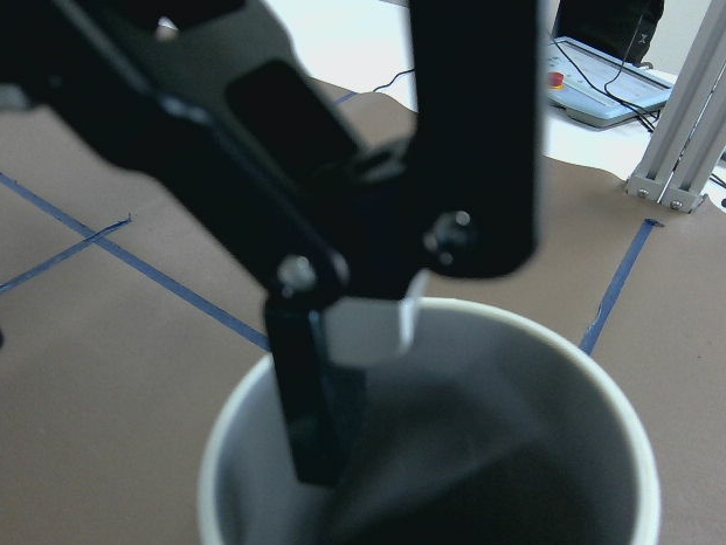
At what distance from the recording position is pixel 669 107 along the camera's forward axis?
493 millimetres

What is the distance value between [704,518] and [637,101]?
78.4 cm

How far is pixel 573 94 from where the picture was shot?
0.923m

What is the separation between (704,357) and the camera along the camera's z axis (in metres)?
0.410

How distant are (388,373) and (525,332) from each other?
3.9 cm

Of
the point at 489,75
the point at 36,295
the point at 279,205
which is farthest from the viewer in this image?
the point at 36,295

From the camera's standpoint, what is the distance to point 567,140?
857mm

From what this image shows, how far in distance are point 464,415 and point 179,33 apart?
0.120 m

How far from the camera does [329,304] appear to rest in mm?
104

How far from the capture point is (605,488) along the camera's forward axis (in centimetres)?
12.1

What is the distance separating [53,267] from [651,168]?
560 mm

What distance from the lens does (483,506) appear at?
0.167 metres

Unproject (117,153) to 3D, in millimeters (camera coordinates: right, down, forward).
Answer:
(-42, -20, 92)

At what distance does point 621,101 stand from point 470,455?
0.921 m

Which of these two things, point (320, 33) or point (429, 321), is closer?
point (429, 321)

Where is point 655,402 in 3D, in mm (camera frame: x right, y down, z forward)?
(204, 91, 377)

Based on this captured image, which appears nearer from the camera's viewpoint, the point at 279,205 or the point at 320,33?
the point at 279,205

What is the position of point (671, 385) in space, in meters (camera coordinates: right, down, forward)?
(0.222, 0.081, 0.389)

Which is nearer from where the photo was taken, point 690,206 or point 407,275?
point 407,275

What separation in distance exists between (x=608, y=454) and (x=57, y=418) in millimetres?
344

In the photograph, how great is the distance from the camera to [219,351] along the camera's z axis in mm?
395

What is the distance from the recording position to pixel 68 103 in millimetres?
89

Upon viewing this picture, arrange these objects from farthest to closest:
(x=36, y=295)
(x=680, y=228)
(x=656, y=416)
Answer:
(x=680, y=228) → (x=36, y=295) → (x=656, y=416)
